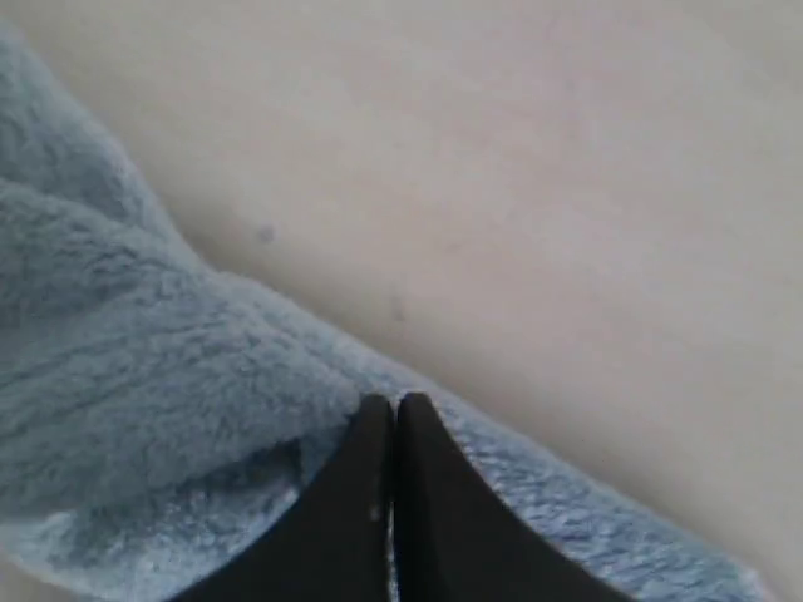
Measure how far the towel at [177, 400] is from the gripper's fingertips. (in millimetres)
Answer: 47
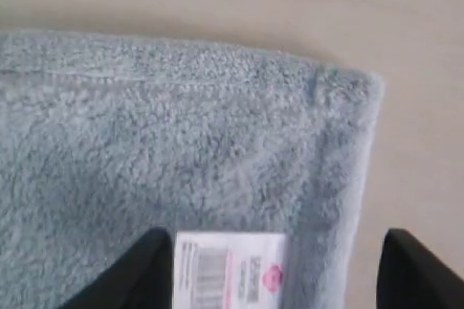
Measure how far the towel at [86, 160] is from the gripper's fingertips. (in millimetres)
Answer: 93
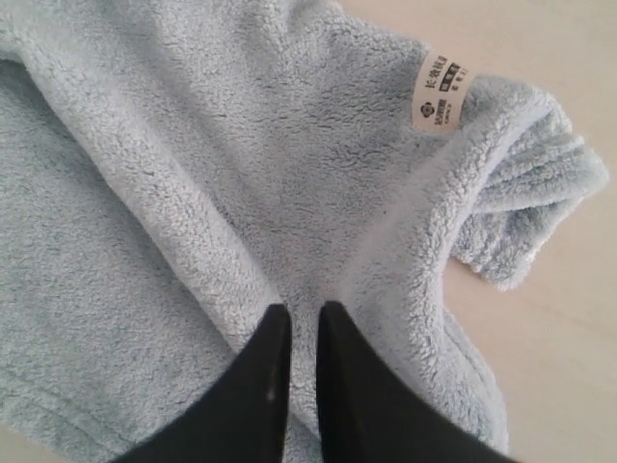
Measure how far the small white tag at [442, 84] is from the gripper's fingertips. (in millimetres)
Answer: 127
